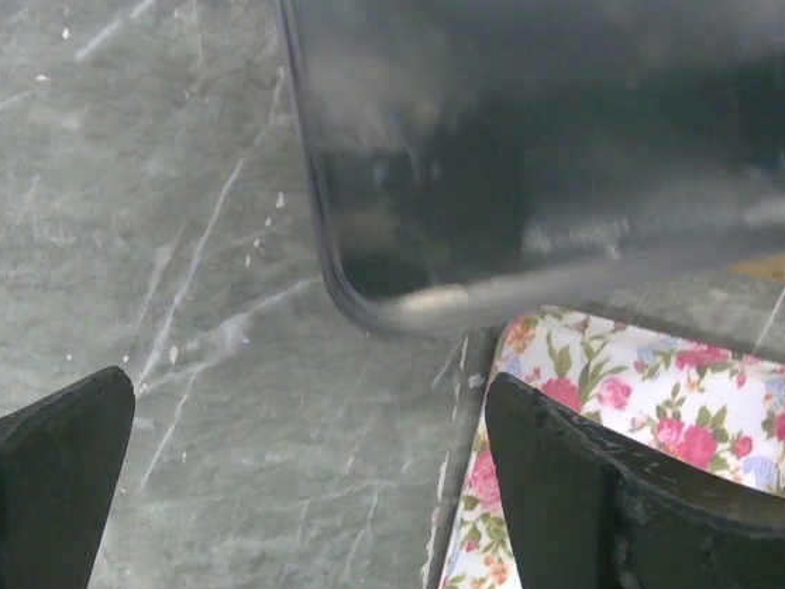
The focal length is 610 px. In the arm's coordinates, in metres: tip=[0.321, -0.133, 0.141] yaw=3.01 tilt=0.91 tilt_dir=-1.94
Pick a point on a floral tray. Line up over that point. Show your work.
Floral tray: pixel (733, 410)
Going straight down, the gripper lands at: (236, 342)
Offset right in the picture ≈ 0.272 m
Offset up in the picture ≈ -0.040 m
Picture right, in the arm's axes = (cos(yaw), sin(yaw)) = (cos(3.01), sin(3.01)) = (-0.991, 0.131)
Picture up, in the arm's axes = (-sin(yaw), cos(yaw)) = (-0.131, -0.991)
Move = offset right × picture right + offset up × picture up = 0.272 × (-0.991, 0.131) + (-0.040) × (-0.131, -0.991) = (-0.264, 0.075) m
Goal = tip + move = (0.321, -0.133) + (-0.264, 0.075) = (0.057, -0.058) m
Length of the move = √((-0.264)² + 0.075²) = 0.274 m
Lined up before moving (within 0.02 m)? 0.274 ≥ 0.02, so no
